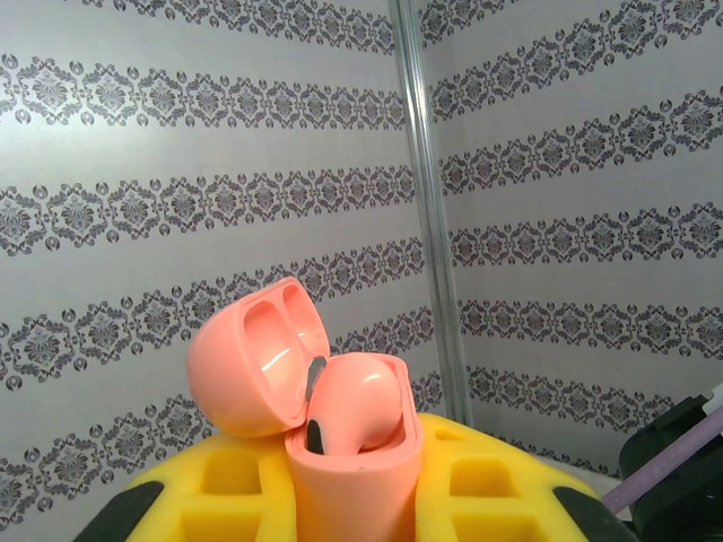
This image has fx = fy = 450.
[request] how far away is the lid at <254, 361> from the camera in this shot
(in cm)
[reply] about 6 centimeters
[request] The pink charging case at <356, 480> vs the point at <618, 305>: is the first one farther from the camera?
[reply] no
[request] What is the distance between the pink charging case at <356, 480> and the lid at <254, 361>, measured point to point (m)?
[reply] about 0.02 meters
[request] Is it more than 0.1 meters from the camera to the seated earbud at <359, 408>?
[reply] no
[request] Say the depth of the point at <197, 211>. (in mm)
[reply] about 578 millimeters
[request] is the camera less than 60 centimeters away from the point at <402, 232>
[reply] no
